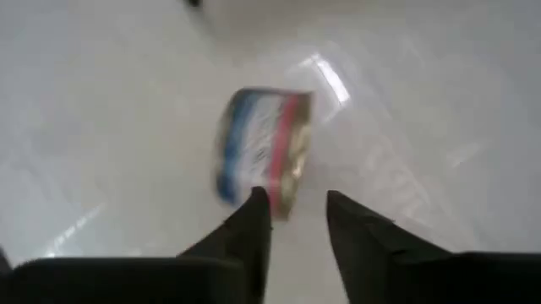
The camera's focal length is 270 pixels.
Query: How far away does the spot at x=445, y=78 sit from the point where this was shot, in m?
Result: The camera is 0.218 m from the spot at x=445, y=78.
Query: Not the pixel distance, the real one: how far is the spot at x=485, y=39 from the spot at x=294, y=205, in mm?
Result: My estimate is 203 mm.
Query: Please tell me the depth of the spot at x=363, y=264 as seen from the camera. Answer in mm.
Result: Around 70 mm.
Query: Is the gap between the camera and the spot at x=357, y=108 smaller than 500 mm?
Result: Yes.
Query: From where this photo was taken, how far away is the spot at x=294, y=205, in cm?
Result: 22.8 cm.
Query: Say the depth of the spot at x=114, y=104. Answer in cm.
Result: Maybe 23.5 cm.
